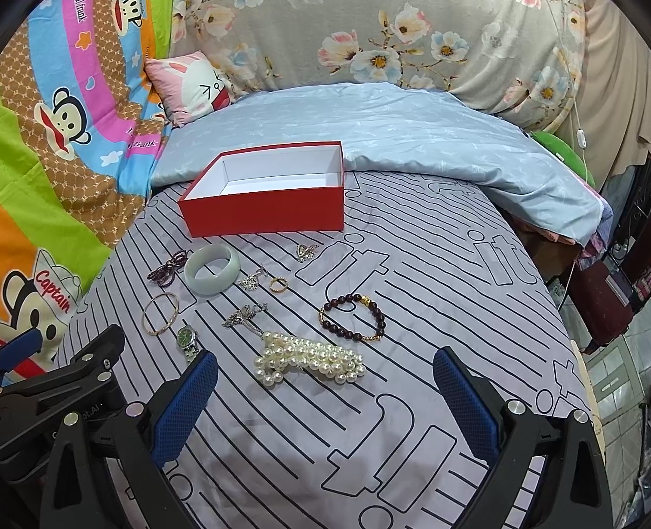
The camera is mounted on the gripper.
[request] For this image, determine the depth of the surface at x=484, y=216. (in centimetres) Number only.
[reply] 37.6
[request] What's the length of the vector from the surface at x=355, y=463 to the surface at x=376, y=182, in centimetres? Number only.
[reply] 41.7
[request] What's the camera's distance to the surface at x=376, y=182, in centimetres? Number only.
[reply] 44.8
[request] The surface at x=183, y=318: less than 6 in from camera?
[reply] No.
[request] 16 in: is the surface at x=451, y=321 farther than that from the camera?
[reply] No.
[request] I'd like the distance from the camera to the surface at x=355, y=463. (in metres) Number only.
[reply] 0.161
